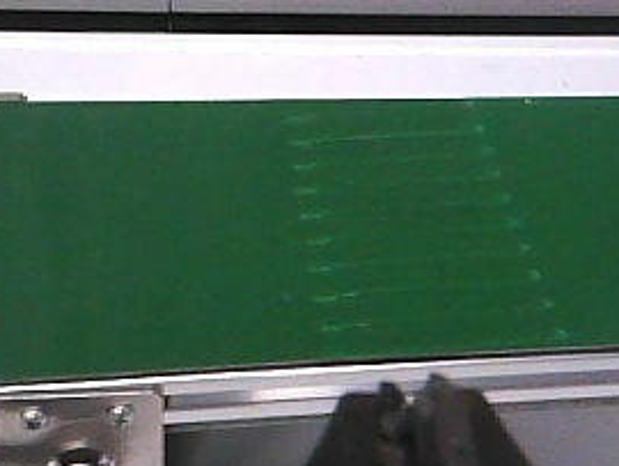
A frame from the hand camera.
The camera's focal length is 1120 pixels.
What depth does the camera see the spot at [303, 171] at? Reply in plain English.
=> Approximately 16.9 inches.
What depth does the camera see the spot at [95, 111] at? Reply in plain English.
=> Approximately 17.8 inches.
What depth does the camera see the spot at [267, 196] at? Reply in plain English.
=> Approximately 16.3 inches.
